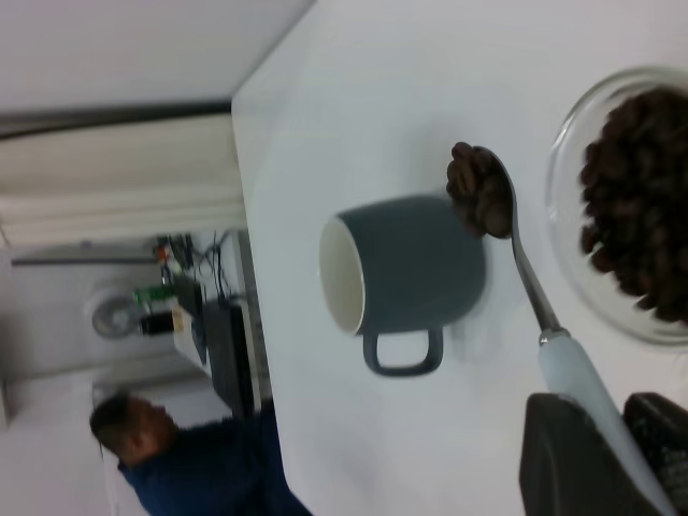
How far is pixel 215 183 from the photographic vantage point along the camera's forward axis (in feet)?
3.132

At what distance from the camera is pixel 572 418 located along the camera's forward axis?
11.1cm

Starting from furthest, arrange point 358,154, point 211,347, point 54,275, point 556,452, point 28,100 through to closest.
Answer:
point 54,275, point 211,347, point 28,100, point 358,154, point 556,452

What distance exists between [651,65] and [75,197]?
30.54 inches

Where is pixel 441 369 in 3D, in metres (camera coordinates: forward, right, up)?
(0.492, 0.077, -0.079)

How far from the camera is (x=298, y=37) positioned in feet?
2.168

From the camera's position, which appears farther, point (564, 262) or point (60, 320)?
point (60, 320)

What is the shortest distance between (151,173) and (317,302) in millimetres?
351

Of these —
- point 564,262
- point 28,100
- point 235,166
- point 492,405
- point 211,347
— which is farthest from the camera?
point 211,347

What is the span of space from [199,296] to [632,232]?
176.4cm

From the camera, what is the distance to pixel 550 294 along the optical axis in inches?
14.37

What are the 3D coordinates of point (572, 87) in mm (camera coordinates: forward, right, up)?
(328, 116, 88)

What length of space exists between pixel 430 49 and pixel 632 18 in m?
0.169

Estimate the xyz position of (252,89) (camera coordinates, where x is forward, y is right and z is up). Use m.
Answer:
(0.835, -0.110, 0.222)

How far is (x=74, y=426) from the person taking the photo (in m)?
3.050

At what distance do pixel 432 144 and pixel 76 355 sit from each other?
291.3 centimetres

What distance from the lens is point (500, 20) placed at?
1.213ft

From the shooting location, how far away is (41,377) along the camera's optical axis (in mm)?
2983

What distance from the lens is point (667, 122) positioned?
0.199 m

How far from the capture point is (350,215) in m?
0.405

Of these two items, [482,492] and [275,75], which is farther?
[275,75]

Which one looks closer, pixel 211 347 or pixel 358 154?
pixel 358 154

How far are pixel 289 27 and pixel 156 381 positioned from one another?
270.9 cm
